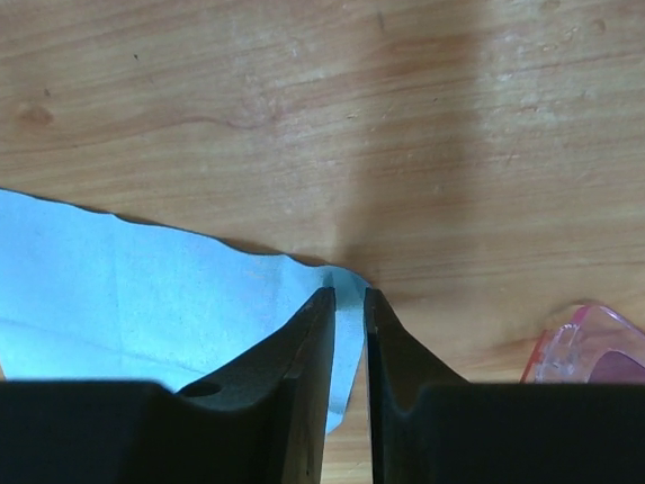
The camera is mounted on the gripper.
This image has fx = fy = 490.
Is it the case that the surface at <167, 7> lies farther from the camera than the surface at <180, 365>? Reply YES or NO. NO
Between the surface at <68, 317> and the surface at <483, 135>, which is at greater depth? The surface at <68, 317>
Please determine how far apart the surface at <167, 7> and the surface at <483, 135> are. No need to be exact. 8 cm
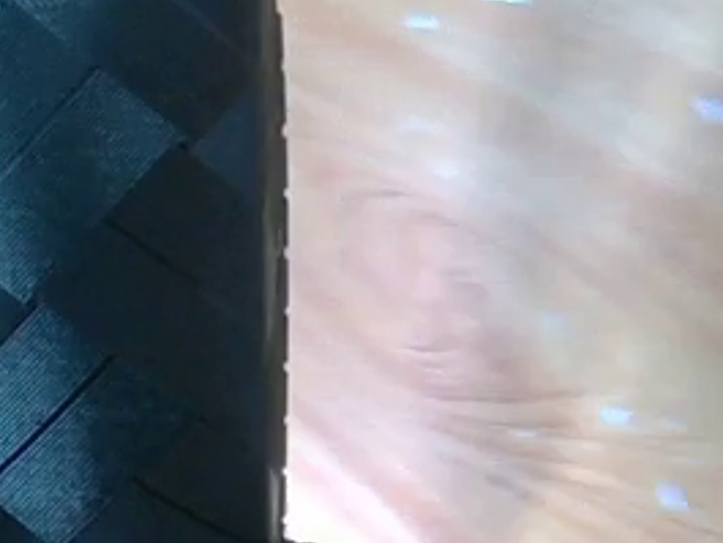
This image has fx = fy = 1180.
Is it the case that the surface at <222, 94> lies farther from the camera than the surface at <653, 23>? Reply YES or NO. NO
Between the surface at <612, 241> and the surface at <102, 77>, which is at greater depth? The surface at <612, 241>
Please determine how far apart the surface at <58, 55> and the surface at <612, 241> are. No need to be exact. 10 cm
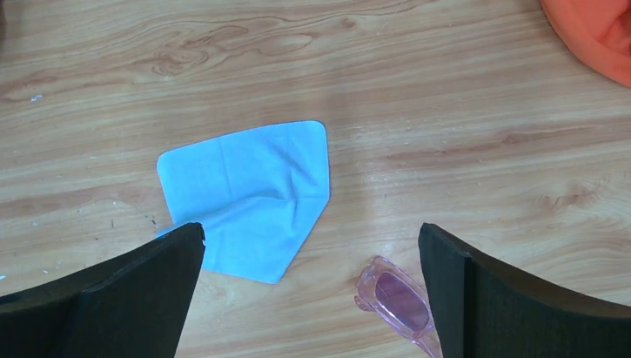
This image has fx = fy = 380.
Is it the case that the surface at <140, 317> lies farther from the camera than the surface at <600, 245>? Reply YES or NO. NO
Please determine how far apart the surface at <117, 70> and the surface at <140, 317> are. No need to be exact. 26 cm
